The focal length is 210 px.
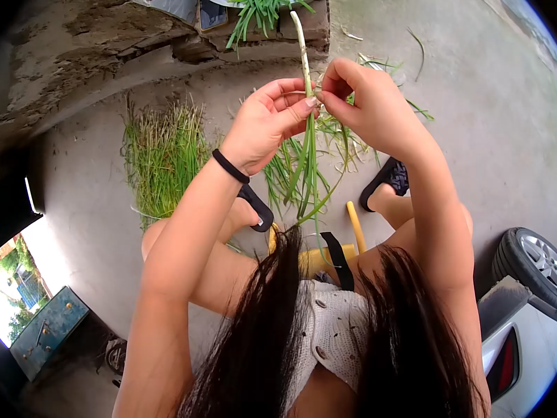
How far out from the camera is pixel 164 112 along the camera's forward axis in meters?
0.681

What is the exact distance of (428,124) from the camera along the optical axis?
0.552 metres

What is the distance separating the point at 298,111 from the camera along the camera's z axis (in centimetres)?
20.9

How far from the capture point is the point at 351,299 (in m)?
0.313

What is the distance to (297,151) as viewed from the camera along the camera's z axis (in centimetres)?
67.7

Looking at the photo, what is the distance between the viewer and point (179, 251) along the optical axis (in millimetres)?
225

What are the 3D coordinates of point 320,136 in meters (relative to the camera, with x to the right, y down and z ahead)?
(0.135, -0.231, 0.646)

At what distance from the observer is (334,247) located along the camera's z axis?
1.610ft

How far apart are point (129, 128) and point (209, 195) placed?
877 millimetres

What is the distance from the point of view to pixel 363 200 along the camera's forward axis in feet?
2.195

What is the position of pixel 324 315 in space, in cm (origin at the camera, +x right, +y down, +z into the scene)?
(6.0, 13.8, 24.8)

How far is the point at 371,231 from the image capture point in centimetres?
79.2

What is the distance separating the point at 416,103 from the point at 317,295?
2.179ft

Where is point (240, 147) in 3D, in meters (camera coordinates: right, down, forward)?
(-0.038, -0.062, 0.206)

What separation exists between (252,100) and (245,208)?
18.18 inches
